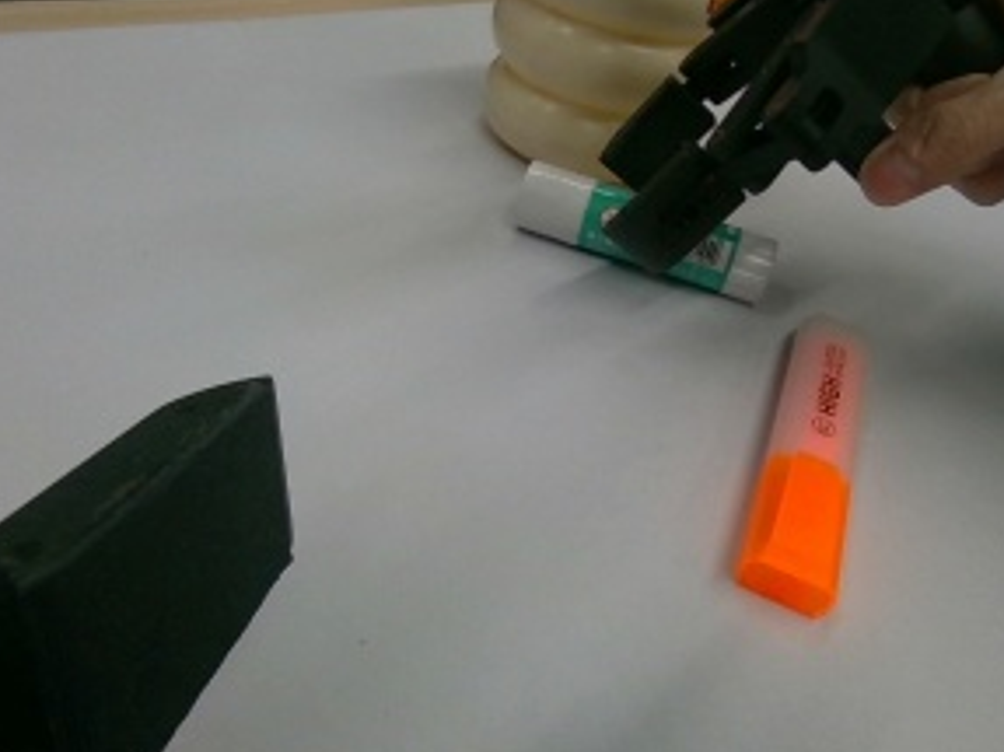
Question: How wide is the highlighter at pixel [802, 498], so I know how far to open the claw (inches)? Just the number.
Answer: 0.9

Question: Distance between the highlighter at pixel [802, 498] and the glue stick at pixel [568, 204] please
Report lengths in inches. Just the number.
Answer: 5.5

